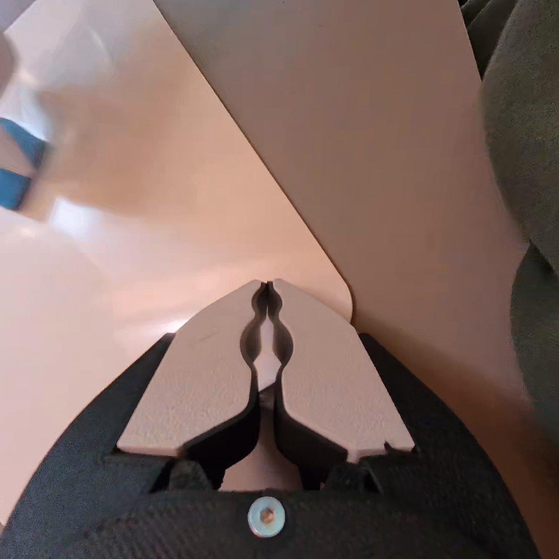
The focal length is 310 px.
As for pixel (x=520, y=389) and the glossy white rounded-corner whiteboard sheet at (x=148, y=216), the farther away is the glossy white rounded-corner whiteboard sheet at (x=148, y=216).
The camera sees pixel (x=166, y=430) at a depth of 64 millimetres.
The straight-line distance between pixel (x=287, y=463) and pixel (x=520, y=389) is 98 millimetres.
The distance from the camera to pixel (x=243, y=262) is 156 millimetres.
Pixel (x=495, y=464) sits 114 millimetres from the camera.
Pixel (x=298, y=487) and the glossy white rounded-corner whiteboard sheet at (x=148, y=216) are 159 millimetres apart.
Of pixel (x=287, y=463) and pixel (x=336, y=145), the camera is farther from pixel (x=336, y=145).
